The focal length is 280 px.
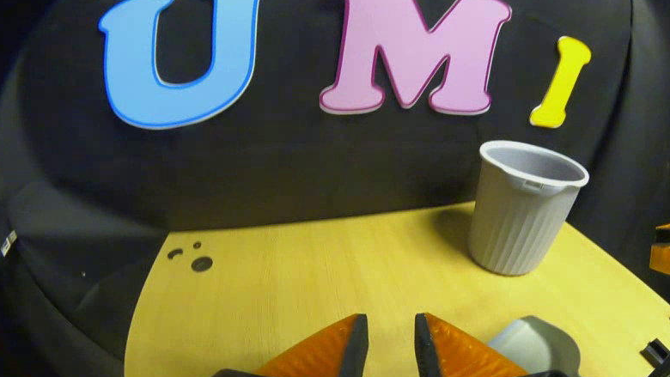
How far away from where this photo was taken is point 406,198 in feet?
1.650

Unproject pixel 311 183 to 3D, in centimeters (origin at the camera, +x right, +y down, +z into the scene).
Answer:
(-4.0, -1.0, 45.6)

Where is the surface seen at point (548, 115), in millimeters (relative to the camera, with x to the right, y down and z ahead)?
(409, -171, 402)

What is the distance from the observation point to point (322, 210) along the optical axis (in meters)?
0.493

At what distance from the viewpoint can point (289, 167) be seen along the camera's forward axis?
0.432m

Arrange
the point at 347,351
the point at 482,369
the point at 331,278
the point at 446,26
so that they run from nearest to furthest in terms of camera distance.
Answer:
the point at 482,369, the point at 347,351, the point at 446,26, the point at 331,278

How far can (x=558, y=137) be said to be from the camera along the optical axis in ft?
1.422

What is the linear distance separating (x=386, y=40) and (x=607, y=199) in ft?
2.237

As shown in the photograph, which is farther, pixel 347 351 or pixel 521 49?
pixel 521 49

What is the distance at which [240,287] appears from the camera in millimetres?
406

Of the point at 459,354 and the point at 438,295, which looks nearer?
the point at 459,354

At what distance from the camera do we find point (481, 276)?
0.392m

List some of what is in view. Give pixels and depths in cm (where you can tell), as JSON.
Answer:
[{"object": "grey dustpan", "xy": [539, 348]}, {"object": "wooden counter", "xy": [285, 283], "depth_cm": 41.5}, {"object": "ribbed grey garbage bin", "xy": [521, 210], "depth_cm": 29.8}]

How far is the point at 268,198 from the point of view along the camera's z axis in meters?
0.459

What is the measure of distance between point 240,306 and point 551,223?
1.574ft

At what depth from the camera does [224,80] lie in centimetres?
32.0

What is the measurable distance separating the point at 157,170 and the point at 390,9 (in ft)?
1.439

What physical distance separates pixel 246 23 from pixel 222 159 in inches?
8.93
